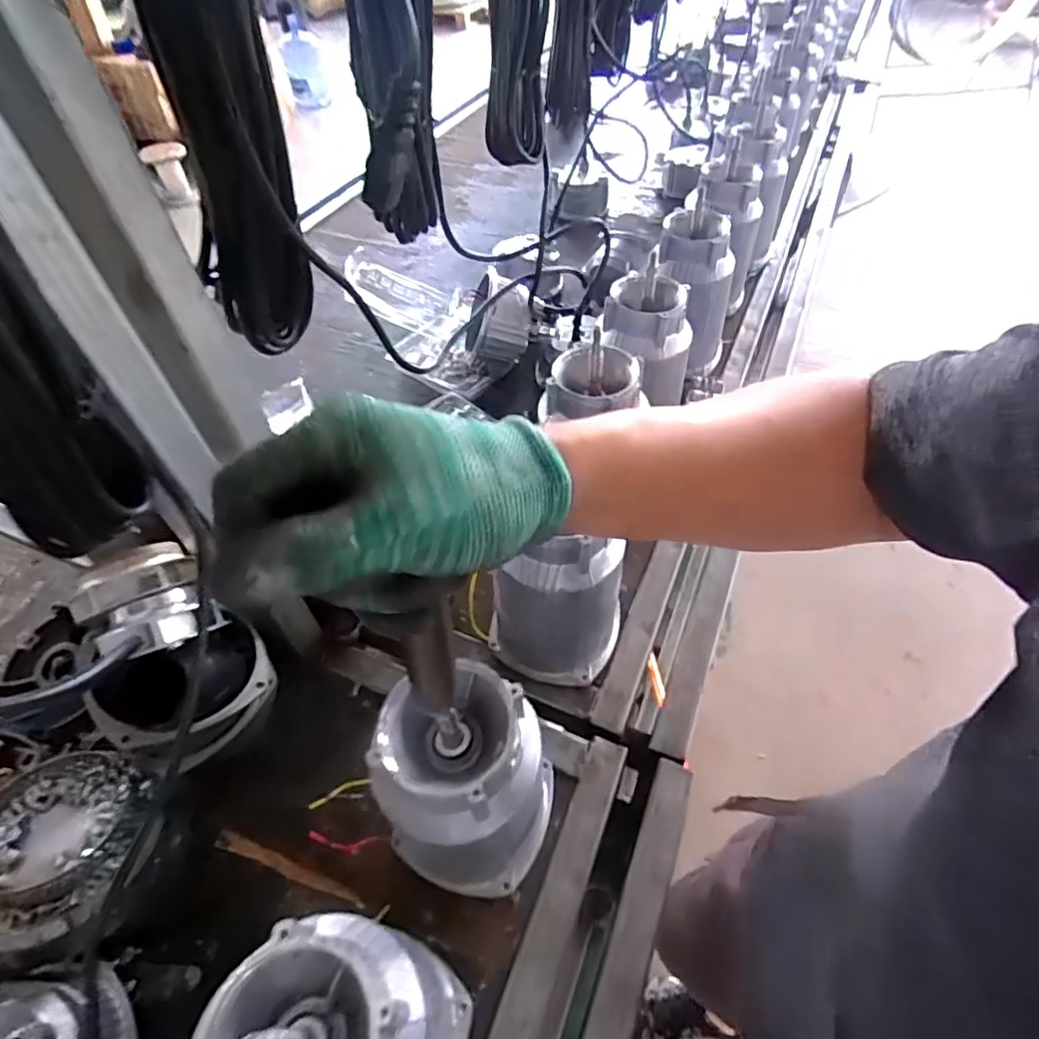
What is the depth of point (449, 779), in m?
0.420
